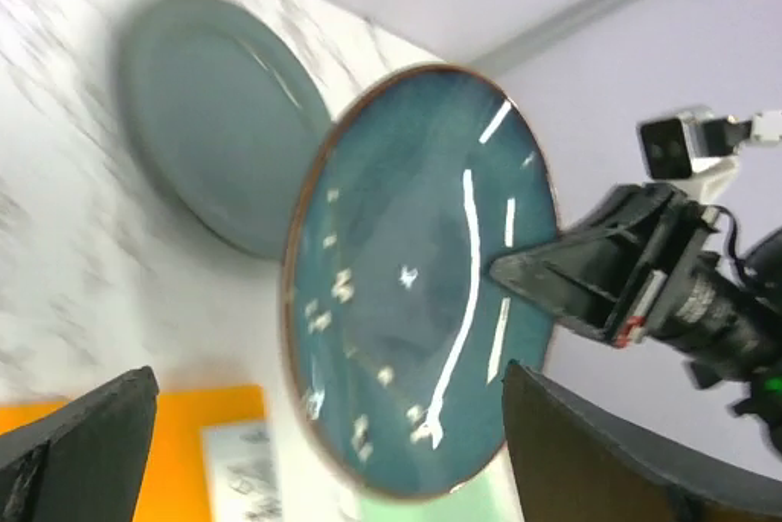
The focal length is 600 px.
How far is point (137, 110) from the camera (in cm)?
38.2
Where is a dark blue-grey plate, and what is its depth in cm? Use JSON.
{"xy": [227, 121], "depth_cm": 45.8}
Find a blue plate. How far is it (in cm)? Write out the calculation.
Location: (427, 182)
Edges: (412, 498), (426, 66)
Size in pixels = sqrt((426 - 412)^2 + (498 - 66)^2) = 432 px
Real size: about 20.3 cm
Distance = focal length * real size / size in pixels = 600 * 20.3 / 432 = 28.2 cm
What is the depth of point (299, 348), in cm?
23.9
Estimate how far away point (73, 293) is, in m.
0.338
